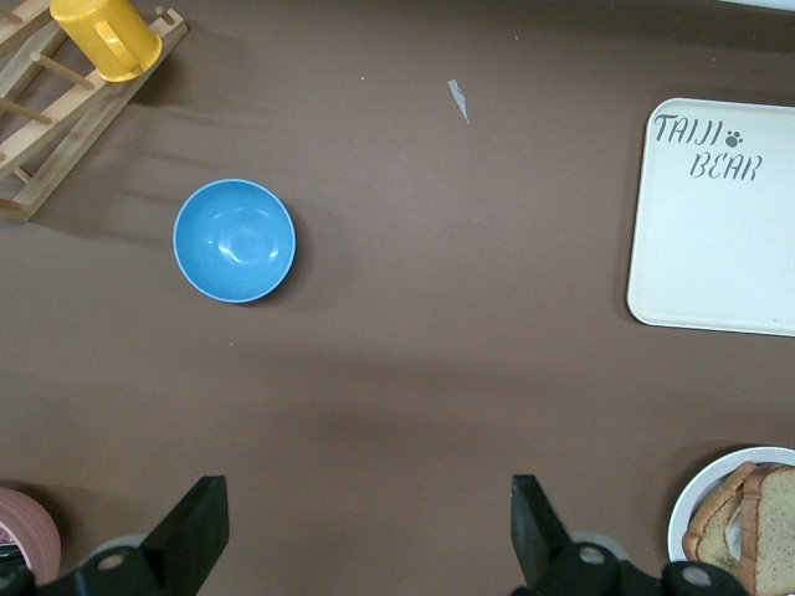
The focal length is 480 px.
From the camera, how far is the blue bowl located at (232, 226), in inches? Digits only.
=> 21.8
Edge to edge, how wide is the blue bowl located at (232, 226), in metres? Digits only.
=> 0.133
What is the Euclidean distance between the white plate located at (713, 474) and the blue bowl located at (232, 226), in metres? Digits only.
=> 0.634
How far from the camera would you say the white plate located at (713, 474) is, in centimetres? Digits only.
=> 56.3
